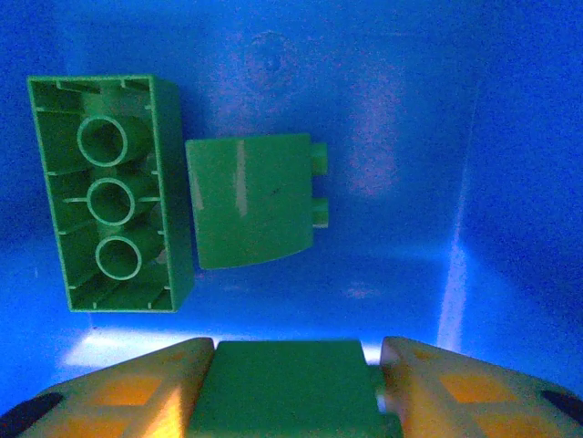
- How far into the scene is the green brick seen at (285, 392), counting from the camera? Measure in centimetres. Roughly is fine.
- 8 centimetres.
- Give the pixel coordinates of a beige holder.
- Not in frame.
